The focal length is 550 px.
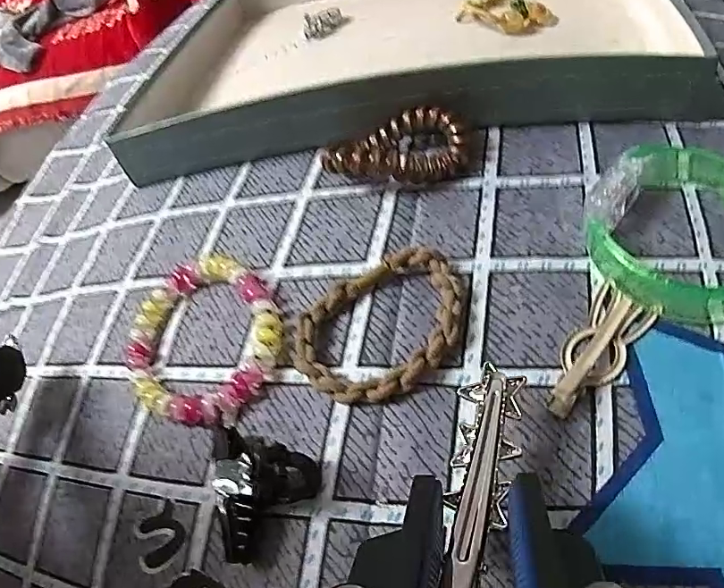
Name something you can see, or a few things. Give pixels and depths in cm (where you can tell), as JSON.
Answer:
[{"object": "pink-yellow bead bracelet", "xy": [147, 317]}, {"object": "gold knot clip", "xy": [598, 353], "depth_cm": 14.7}, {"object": "green bangle", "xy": [692, 290]}, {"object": "braided tan ring", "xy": [388, 389]}, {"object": "silver star hair clip", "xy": [482, 461], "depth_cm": 12.6}, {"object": "brown coil tie", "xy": [397, 147]}]

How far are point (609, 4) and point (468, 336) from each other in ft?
0.850

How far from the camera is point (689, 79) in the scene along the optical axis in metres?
0.188

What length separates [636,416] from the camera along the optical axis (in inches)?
5.38

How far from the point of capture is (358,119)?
0.234 m

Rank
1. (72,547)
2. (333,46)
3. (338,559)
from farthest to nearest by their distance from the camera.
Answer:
(333,46)
(72,547)
(338,559)

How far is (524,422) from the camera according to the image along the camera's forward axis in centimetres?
14.6

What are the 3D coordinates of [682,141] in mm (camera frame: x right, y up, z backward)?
(131, 69, -198)

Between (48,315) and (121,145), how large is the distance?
90 millimetres

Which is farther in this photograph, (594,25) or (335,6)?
(335,6)

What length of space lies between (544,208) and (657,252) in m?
0.045

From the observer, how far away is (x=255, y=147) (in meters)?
0.253

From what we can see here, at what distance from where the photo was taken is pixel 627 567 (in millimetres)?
113

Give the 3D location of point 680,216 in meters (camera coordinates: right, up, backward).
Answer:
(0.113, 0.031, -0.174)

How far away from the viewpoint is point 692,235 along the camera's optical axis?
0.552ft

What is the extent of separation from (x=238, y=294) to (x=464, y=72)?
0.408 feet

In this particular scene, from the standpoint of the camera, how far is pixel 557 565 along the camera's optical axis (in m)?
0.073

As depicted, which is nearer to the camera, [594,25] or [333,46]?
[594,25]
